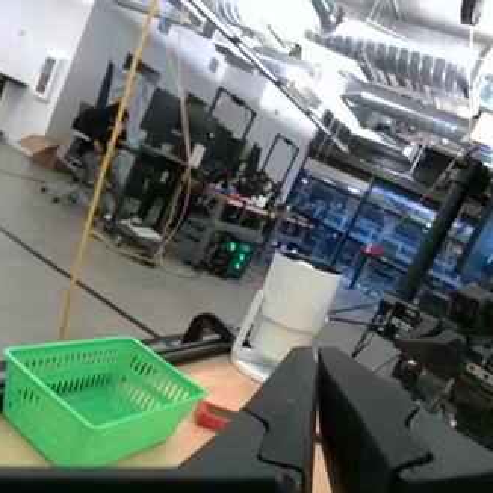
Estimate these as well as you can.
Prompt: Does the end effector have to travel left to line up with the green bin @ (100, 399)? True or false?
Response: True

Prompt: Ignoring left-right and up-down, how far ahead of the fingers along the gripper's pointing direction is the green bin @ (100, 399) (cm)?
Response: Roughly 30.8 centimetres ahead of the tips.

